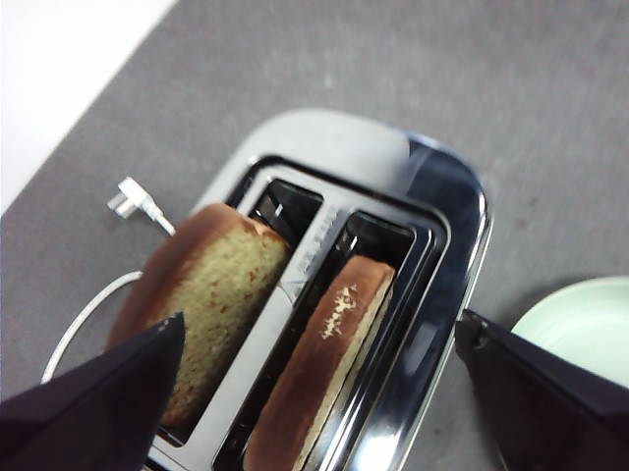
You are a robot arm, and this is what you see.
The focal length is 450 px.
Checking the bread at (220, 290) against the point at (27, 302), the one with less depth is the bread at (220, 290).
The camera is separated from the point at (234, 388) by 8.4 in.
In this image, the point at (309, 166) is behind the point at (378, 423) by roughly 2.4 in.
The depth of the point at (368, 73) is 19.5 in.
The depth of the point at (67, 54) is 20.7 in.
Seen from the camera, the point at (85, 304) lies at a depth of 18.1 in.
